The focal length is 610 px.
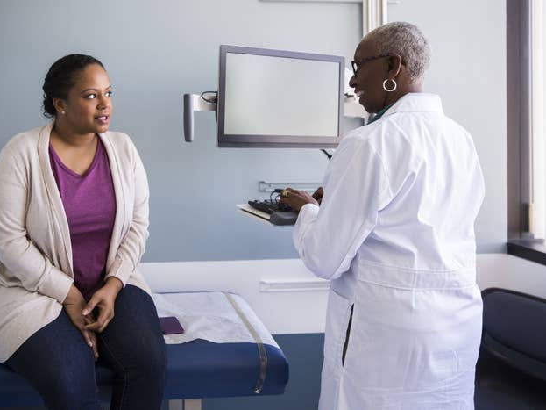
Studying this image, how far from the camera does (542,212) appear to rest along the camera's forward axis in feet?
9.34

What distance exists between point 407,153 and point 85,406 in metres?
1.05

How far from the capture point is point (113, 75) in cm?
258

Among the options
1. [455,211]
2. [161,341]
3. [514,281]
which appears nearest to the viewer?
[455,211]

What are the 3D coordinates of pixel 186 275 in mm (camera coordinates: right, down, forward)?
(-389, 314, 2718)

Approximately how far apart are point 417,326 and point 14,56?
2.00 m

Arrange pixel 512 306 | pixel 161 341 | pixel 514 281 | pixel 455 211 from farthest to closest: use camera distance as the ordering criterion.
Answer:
pixel 514 281, pixel 512 306, pixel 161 341, pixel 455 211

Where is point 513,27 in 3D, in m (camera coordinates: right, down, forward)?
(1.13, -0.83, 2.88)

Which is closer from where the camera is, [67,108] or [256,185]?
[67,108]

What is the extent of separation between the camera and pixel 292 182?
277 cm

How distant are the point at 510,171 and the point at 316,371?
133 cm

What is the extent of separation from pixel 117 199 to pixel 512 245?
6.34ft

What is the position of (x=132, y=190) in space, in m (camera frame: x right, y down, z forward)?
(-0.46, -0.05, 1.97)

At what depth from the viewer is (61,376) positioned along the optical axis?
157 centimetres

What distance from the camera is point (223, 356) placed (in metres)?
1.88

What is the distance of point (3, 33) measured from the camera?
2487 millimetres

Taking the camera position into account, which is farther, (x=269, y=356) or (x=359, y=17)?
(x=359, y=17)

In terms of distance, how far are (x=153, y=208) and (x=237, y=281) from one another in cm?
50

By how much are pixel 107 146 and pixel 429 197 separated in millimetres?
1079

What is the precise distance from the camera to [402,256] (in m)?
1.39

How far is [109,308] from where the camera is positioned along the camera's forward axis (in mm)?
1794

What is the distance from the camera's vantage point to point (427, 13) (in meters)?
2.80

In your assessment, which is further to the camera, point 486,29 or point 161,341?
point 486,29
